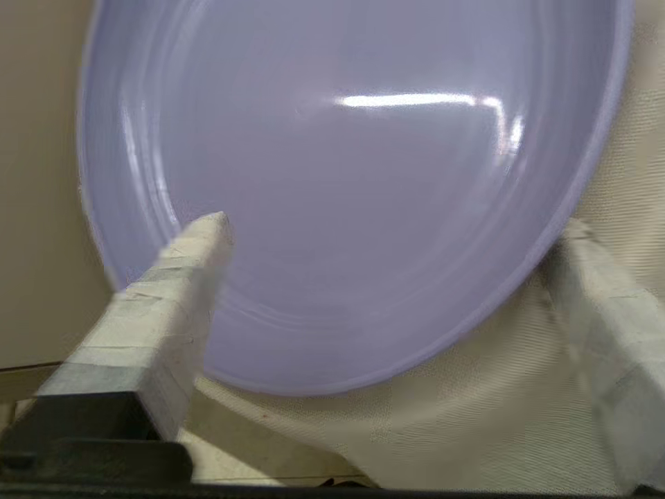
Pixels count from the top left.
Operator: Point (388, 139) vs point (129, 229), which is nearer the lens?
Robot: point (388, 139)
Operator: Depth of the plate located at (355, 172) from the viewer? (in centimetres)
Robot: 16.5
Operator: Tell which is farther away: point (286, 189) or point (17, 255).
Robot: point (17, 255)
Operator: Now determine: point (204, 174) or point (352, 38), which is farther from the camera?
Robot: point (204, 174)
Operator: Point (438, 208) — depth? (in centimetres)
Robot: 14.9
